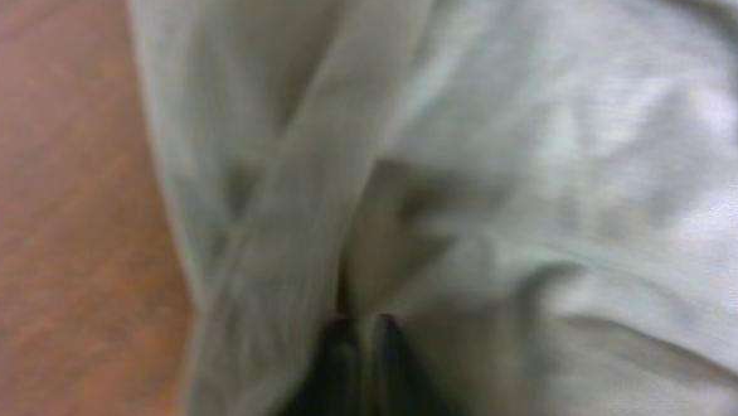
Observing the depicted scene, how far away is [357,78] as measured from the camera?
0.412ft

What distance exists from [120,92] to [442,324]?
0.139 metres

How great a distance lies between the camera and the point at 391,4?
128mm

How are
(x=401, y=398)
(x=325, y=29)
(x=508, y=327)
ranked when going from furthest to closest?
(x=325, y=29), (x=508, y=327), (x=401, y=398)

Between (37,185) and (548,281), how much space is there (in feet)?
0.556

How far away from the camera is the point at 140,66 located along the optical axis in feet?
0.489

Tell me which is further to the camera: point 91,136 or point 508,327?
point 91,136

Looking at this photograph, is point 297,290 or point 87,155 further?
point 87,155

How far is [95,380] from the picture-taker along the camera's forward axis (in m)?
0.125

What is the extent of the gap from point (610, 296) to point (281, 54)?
122 millimetres

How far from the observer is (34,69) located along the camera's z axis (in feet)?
0.499

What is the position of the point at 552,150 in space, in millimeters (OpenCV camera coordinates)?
(49, -15, 109)

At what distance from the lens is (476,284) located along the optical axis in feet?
0.360

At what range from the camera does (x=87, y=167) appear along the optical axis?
142 mm

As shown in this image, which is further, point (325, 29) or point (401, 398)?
point (325, 29)

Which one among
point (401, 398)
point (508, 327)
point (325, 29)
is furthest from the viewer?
point (325, 29)

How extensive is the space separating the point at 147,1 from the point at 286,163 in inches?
3.59

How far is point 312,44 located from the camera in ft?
0.442

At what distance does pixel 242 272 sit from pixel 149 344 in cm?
3.8

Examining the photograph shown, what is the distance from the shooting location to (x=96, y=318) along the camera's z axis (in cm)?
12.9

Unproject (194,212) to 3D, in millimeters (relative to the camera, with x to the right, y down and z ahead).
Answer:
(-57, 1, 133)

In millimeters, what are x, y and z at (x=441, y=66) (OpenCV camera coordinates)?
(22, -42, 121)
